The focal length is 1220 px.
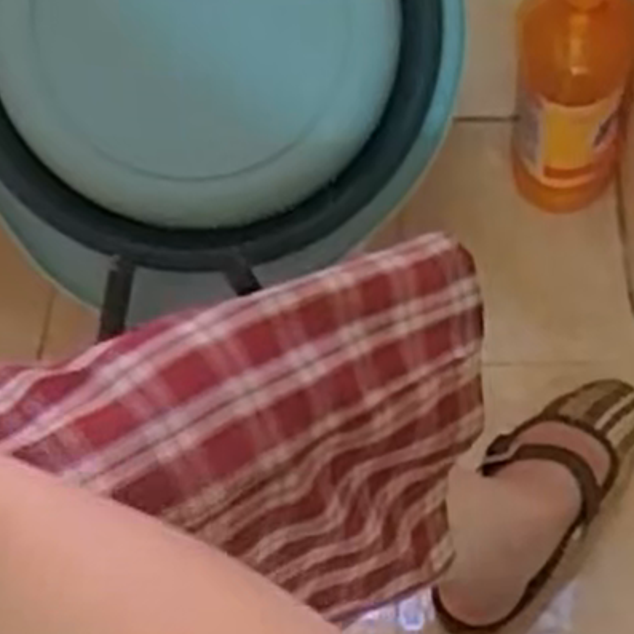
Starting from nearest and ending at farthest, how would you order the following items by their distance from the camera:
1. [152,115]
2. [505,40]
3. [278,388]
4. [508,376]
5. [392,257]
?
[278,388] < [392,257] < [152,115] < [508,376] < [505,40]

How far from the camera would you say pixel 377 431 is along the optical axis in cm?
56.1

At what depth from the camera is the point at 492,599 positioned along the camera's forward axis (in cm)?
80.3

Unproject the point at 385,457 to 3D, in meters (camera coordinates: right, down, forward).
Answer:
(0.033, 0.066, 0.581)

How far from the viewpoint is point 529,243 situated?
1.060 m

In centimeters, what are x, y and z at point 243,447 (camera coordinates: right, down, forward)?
(-2.8, 5.1, 48.6)

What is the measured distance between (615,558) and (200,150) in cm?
42.3

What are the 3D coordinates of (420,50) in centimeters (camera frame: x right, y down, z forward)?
(7.4, -19.0, 86.2)

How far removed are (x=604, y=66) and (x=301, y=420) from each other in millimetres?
546

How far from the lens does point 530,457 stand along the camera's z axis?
2.883 feet

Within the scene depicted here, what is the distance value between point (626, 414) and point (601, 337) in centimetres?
9.5

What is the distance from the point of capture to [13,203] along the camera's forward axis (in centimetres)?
86.1

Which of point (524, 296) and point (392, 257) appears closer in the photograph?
point (392, 257)

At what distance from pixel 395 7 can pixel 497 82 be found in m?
0.296

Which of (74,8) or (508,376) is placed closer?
(74,8)

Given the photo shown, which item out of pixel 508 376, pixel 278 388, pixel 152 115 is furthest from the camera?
pixel 508 376

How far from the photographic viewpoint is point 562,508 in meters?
0.850

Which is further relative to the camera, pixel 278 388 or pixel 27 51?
pixel 27 51

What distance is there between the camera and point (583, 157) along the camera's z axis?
40.24 inches

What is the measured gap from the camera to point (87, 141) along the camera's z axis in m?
0.853

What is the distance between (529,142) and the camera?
1.049 m

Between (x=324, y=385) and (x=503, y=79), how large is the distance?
666mm
